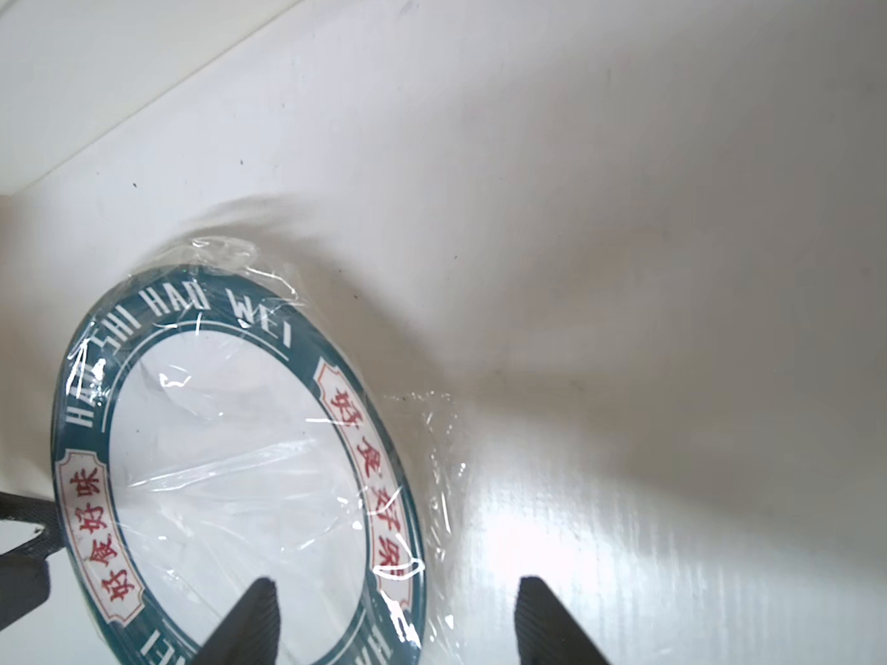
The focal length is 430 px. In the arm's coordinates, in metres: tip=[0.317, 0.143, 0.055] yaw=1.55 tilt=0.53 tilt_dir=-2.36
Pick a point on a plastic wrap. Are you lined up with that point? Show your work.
Plastic wrap: pixel (235, 471)
Spot straight below the gripper: (447, 515)
Offset right in the image ≈ -0.084 m
Offset up in the image ≈ 0.003 m
Image right, in the arm's axes = (cos(yaw), sin(yaw)) = (cos(1.55), sin(1.55)) = (0.021, 1.000)
Image up, in the arm's axes = (-sin(yaw), cos(yaw)) = (-1.000, 0.021)
Move = offset right × image right + offset up × image up = -0.084 × (0.021, 1.000) + 0.003 × (-1.000, 0.021) = (-0.005, -0.084) m
Goal = tip + move = (0.317, 0.143) + (-0.005, -0.084) = (0.312, 0.059) m
Length of the move = √((-0.005)² + (-0.084)²) = 0.084 m
Lined up (within 0.02 m)? 0.084 ≥ 0.02, so no
